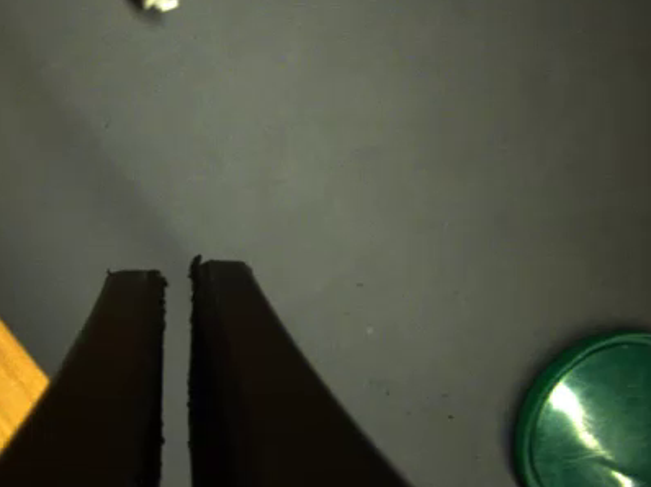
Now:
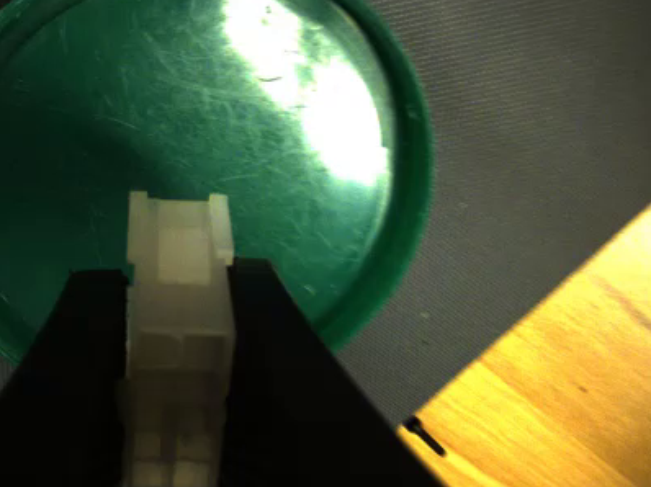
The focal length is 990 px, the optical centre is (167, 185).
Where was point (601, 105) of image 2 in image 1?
out of view
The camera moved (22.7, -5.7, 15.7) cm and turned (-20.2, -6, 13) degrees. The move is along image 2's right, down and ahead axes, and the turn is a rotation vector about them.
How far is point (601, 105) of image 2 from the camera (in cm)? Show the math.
Same point in image 1: out of view, so can't triangulate
Depth by eye ~ 17.0 cm
